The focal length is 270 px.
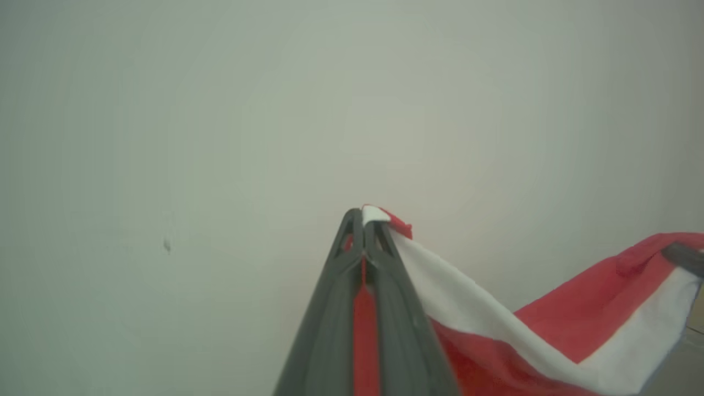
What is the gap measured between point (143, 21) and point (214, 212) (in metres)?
0.140

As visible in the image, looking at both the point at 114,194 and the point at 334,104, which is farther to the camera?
the point at 334,104

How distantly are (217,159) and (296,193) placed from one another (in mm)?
69

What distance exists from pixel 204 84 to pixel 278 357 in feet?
0.842

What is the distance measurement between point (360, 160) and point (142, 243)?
19.3cm

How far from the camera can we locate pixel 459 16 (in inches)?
14.47

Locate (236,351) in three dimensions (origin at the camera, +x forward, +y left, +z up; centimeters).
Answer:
(24.6, 11.0, -13.4)

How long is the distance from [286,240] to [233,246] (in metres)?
0.045

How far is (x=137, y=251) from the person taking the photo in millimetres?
196

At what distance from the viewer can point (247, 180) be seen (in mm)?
219

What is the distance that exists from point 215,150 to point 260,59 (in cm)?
8.0

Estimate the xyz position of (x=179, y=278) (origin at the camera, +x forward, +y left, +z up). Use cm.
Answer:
(21.3, 14.2, -5.6)

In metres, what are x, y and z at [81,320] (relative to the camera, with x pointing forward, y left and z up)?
(0.189, 0.206, -0.084)

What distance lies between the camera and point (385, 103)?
0.844 ft

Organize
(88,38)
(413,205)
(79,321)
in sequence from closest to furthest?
(88,38), (79,321), (413,205)

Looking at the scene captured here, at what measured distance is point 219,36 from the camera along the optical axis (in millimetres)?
190

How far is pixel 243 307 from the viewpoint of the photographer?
9.46 inches

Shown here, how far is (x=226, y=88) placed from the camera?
0.654 feet

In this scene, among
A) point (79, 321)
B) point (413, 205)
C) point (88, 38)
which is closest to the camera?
point (88, 38)

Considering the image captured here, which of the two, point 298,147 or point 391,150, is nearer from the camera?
point 298,147

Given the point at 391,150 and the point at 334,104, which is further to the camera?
the point at 391,150

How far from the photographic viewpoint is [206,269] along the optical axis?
220 mm

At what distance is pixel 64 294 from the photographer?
182mm
